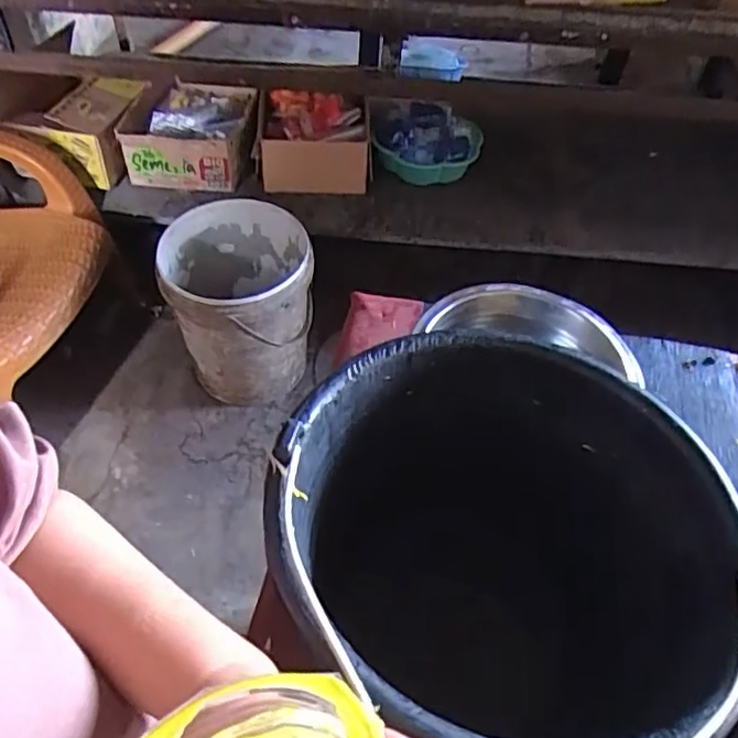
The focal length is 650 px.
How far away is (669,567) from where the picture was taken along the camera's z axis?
0.481 metres

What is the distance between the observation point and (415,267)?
1775 millimetres

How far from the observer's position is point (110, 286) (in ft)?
5.123

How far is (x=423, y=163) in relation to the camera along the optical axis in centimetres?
146.9

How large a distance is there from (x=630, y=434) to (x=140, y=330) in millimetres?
1366

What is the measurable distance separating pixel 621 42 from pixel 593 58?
137.8 centimetres

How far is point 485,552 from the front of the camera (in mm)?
543

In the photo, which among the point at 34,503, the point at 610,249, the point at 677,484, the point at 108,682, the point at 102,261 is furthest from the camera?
the point at 610,249

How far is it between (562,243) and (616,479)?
3.432ft

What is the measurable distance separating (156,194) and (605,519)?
1258 mm

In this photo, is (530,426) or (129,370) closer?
(530,426)

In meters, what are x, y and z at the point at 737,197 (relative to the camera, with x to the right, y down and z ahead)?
(0.785, -0.366, 1.408)

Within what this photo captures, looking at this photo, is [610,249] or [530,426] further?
[610,249]

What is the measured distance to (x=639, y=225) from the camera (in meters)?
1.450

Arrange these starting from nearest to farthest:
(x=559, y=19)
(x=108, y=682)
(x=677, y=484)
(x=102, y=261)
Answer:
(x=108, y=682) → (x=677, y=484) → (x=559, y=19) → (x=102, y=261)

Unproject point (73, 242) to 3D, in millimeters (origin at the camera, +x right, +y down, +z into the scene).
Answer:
(-604, -258, 1311)

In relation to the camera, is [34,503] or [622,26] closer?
[34,503]

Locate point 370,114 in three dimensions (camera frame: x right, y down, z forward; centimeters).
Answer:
(0.3, -59.0, 149.6)

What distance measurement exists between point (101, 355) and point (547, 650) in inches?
51.61

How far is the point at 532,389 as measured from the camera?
474 mm

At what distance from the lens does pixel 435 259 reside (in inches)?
67.73

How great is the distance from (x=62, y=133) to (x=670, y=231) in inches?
51.39

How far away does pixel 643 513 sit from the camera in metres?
0.482
